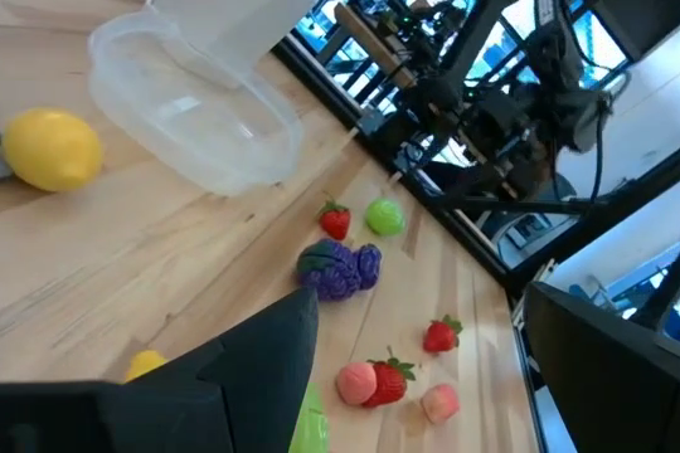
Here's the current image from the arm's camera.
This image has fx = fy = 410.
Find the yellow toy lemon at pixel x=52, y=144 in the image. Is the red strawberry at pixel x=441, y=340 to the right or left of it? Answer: right
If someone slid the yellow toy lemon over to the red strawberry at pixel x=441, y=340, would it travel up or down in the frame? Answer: down
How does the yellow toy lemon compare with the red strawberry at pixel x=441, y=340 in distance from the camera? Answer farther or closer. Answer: closer
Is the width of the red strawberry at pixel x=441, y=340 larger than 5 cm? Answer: no
